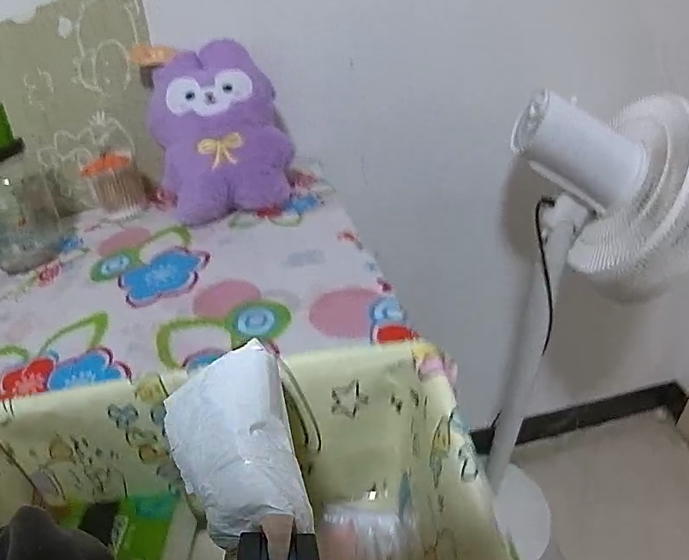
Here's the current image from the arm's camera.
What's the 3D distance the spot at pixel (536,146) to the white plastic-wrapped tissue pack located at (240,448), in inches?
21.7 inches or so.

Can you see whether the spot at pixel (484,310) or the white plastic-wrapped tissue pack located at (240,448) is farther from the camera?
The spot at pixel (484,310) sits farther back.

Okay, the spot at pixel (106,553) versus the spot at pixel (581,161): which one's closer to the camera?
The spot at pixel (106,553).

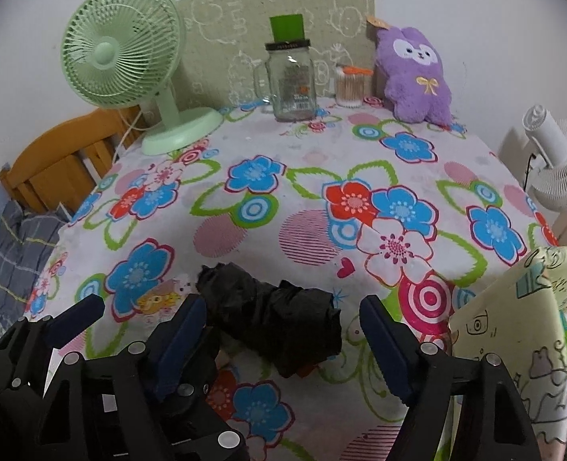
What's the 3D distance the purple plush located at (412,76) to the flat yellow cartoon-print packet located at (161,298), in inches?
18.4 inches or so.

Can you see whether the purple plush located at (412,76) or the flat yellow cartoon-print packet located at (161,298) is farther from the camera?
The purple plush sits farther back.

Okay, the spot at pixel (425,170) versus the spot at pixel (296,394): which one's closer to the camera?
The spot at pixel (296,394).

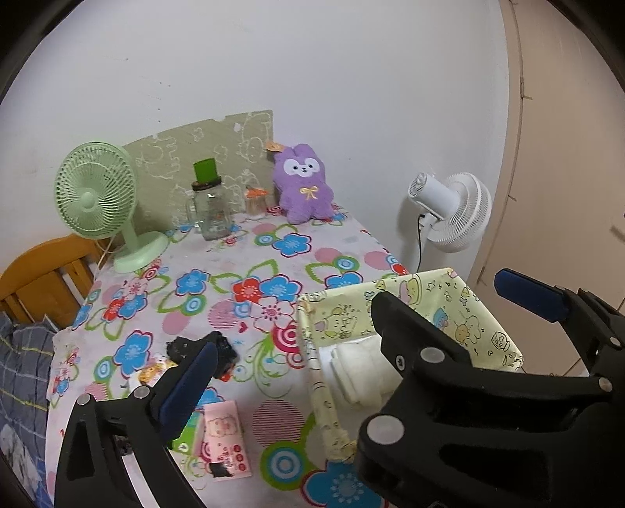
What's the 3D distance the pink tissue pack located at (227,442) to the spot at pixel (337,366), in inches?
5.8 inches or so.

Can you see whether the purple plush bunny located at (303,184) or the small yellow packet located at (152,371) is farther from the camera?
The purple plush bunny sits farther back.

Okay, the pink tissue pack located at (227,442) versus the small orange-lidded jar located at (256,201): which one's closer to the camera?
The pink tissue pack.

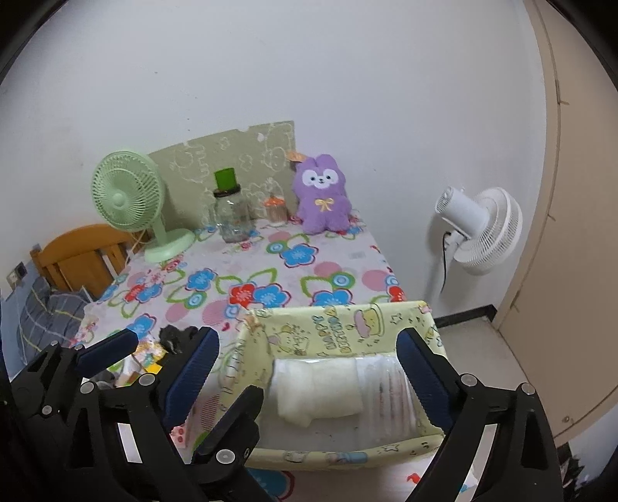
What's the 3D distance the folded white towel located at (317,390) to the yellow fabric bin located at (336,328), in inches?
2.8 inches or so.

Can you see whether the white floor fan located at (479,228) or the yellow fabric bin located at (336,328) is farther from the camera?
The white floor fan sits farther back.

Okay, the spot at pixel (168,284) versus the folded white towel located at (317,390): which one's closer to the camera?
The folded white towel located at (317,390).

